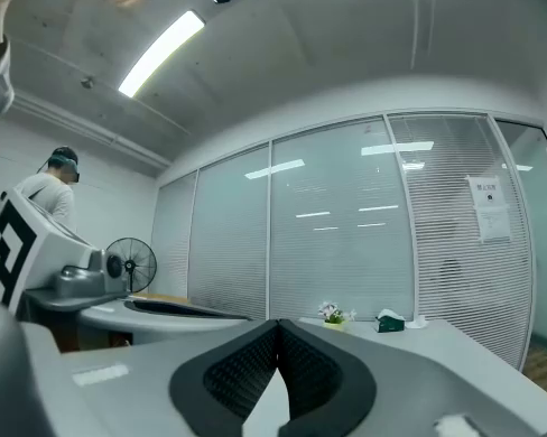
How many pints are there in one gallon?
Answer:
Eight pints
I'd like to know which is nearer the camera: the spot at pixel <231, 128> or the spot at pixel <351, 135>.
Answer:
the spot at pixel <351, 135>
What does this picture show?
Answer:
A wide-angle view from a gripper shows a room with glass partition walls, a white table by the glass, and a person wearing dark headgear on the left.
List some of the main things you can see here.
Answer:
Gripper jaws, table, flowers, fan, person, glass partitions, blinds, ceiling light
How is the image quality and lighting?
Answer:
Evenly lit by ceiling lights, slightly soft, with wide-angle distortion
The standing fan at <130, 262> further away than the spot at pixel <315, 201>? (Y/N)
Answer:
Y
